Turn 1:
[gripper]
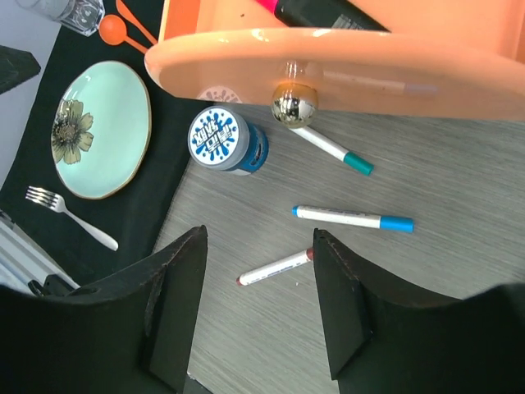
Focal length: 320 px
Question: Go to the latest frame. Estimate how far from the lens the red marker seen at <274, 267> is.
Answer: Depth: 35.6 centimetres.

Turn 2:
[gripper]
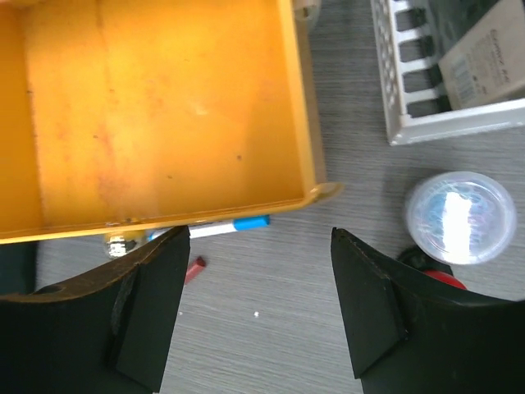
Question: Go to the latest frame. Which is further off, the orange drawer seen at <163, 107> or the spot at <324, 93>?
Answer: The spot at <324, 93>.

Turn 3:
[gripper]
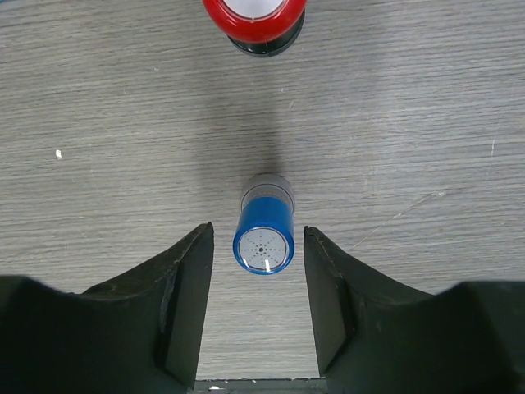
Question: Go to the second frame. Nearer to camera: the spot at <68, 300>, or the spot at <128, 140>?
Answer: The spot at <68, 300>, I think.

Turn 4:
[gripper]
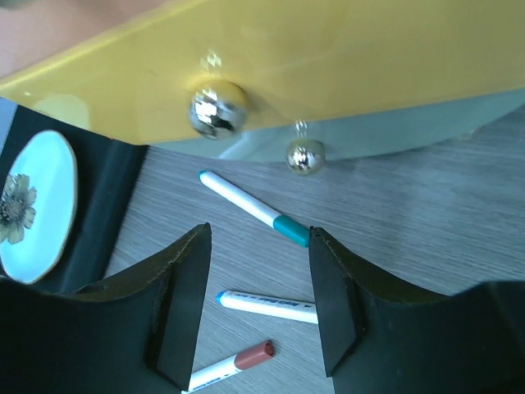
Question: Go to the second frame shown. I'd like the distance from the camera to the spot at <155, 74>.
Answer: Close to 20.2 centimetres.

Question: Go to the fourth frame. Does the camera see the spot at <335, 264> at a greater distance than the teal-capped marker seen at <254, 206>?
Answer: No

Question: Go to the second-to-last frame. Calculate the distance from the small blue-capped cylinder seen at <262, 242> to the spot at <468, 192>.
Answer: Around 13.6 centimetres, point to point.

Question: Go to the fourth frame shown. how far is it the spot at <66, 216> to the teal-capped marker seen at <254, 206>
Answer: Just about 25.8 centimetres.

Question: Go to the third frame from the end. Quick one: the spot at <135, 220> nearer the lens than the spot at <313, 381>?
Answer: Yes

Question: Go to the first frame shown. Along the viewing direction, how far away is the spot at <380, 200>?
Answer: Estimated at 32.6 centimetres.

